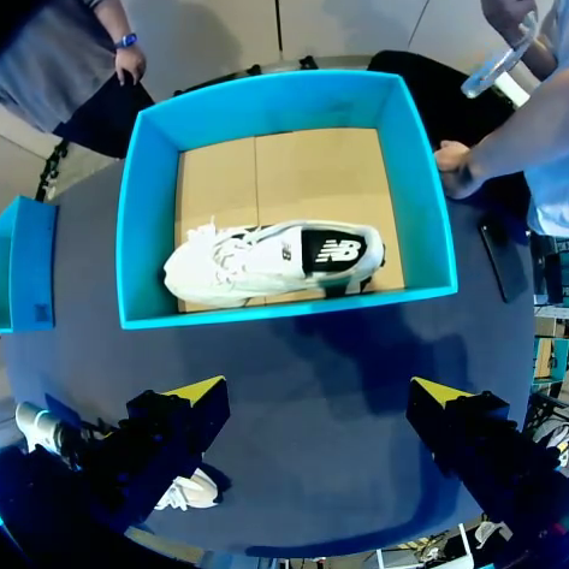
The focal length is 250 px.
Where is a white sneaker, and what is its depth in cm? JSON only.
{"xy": [278, 260], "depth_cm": 25.8}
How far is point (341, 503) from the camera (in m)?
0.365
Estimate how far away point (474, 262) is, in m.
0.384
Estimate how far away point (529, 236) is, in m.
0.391
